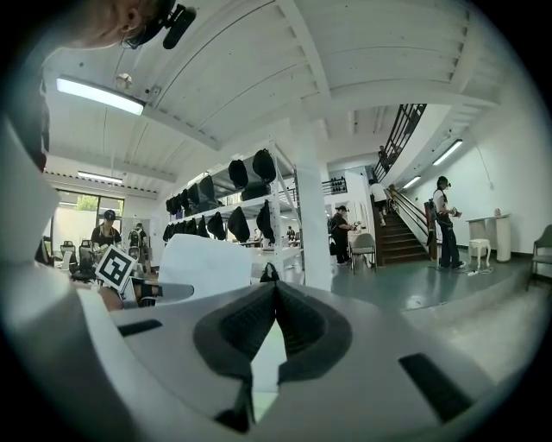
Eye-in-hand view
- more distant: the spot at pixel column 341, row 133 or the spot at pixel column 314, row 193: The spot at pixel column 341, row 133
- the spot at pixel column 341, row 133–the spot at pixel column 314, row 193 distance: 6.02 m
- more remote of the spot at pixel column 338, row 108 and the spot at pixel column 361, row 146: The spot at pixel column 361, row 146
